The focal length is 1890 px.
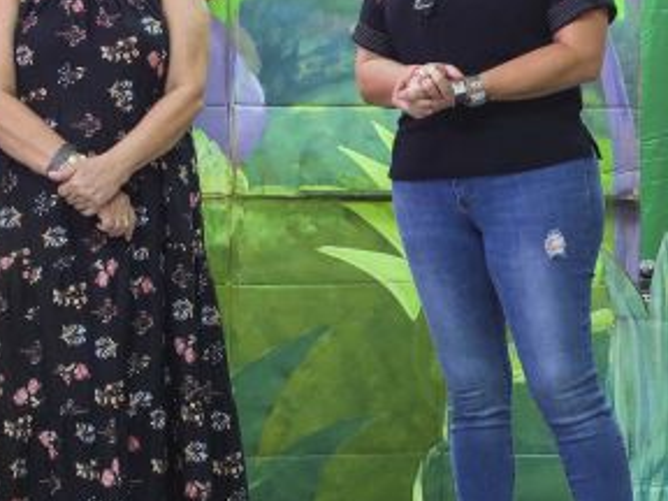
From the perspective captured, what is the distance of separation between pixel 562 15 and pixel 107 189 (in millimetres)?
781

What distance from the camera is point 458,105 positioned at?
3040 millimetres

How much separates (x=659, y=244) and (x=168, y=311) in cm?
152

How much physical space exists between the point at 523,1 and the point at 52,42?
0.77m

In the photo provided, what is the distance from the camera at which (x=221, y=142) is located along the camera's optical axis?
439 centimetres

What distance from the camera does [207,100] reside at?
4379 millimetres

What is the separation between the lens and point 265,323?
442cm

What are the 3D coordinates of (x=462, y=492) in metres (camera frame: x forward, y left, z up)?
(3.16, -0.21, -0.40)

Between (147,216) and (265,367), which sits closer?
(147,216)

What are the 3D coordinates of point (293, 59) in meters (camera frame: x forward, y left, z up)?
(4.38, 0.09, 0.44)

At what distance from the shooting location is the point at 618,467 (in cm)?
305

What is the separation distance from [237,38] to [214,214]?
16.2 inches

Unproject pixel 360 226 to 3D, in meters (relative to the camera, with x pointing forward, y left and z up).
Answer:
(4.39, -0.06, 0.06)

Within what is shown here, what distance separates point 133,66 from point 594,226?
80cm

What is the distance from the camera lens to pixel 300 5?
14.4ft

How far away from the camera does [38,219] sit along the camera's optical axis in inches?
121

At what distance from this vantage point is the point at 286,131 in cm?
437

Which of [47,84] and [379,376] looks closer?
[47,84]

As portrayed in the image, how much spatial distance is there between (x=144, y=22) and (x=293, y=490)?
1.64 meters

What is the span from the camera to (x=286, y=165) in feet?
14.4
